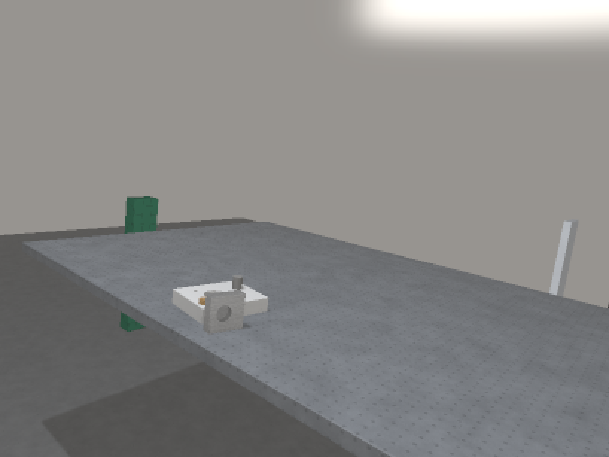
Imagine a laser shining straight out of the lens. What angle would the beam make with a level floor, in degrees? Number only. 10
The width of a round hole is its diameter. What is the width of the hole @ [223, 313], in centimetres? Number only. 3.3
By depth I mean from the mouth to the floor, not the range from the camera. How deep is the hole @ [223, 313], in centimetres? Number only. 1.2
